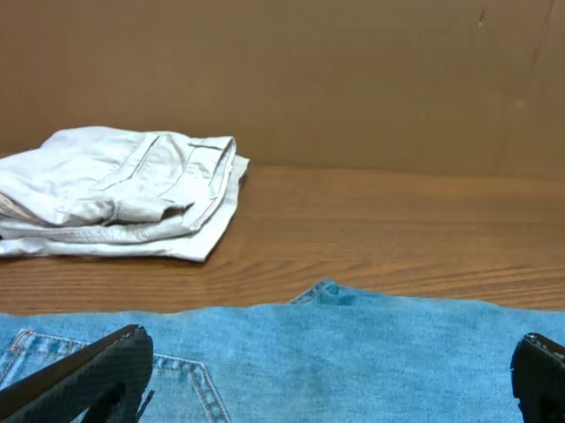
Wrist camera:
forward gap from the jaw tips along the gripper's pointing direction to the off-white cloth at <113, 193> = 30.7cm
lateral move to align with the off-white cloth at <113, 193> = left 24.0cm
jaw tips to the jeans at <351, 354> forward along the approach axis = 15.1cm
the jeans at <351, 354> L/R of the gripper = right
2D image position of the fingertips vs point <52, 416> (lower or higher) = higher
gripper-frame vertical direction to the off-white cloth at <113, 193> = down
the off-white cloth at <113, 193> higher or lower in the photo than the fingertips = higher
